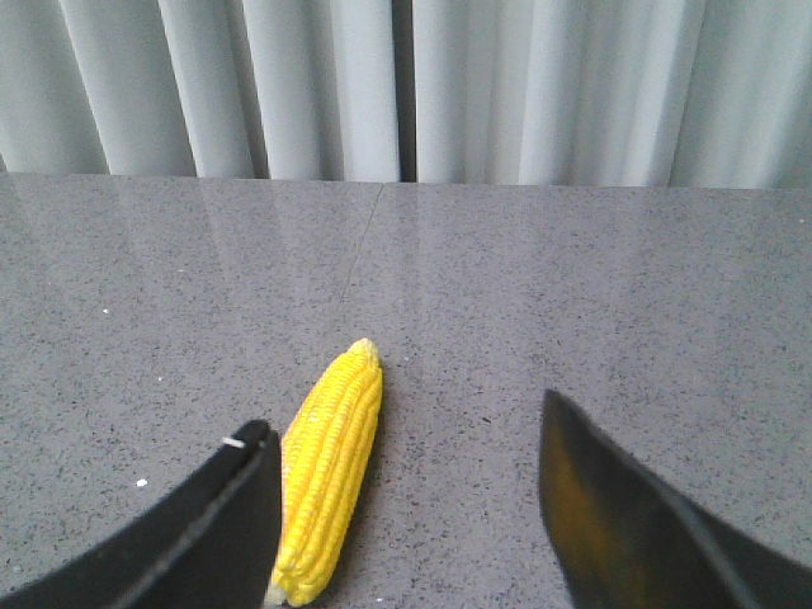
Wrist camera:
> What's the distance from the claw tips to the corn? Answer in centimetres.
22.6 cm
